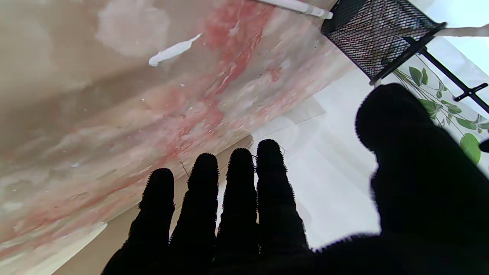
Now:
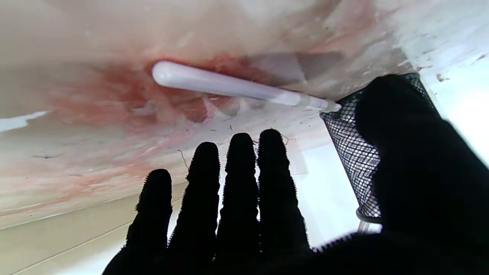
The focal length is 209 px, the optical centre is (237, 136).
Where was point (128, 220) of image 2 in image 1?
hidden
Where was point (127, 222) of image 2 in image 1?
hidden
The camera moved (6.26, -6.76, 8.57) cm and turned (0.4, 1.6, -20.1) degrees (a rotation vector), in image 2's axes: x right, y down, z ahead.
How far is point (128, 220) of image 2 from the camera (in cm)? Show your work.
In image 1: hidden, so can't triangulate
Depth by eye ≈ 37.0 cm
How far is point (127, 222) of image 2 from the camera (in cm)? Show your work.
In image 1: hidden, so can't triangulate
Depth by eye ≈ 36.8 cm
